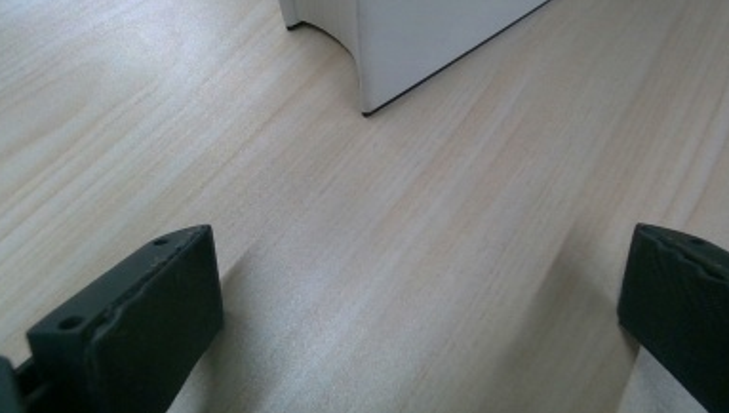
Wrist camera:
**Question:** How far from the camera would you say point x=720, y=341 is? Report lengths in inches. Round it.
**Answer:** 2 inches.

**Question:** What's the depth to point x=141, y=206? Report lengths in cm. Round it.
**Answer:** 11 centimeters.

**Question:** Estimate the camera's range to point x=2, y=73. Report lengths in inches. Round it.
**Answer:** 5 inches.

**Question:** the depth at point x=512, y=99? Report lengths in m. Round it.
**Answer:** 0.13 meters.

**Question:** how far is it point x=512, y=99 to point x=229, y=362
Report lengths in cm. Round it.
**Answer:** 11 centimeters.

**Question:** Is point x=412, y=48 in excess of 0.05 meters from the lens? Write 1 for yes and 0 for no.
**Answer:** 1

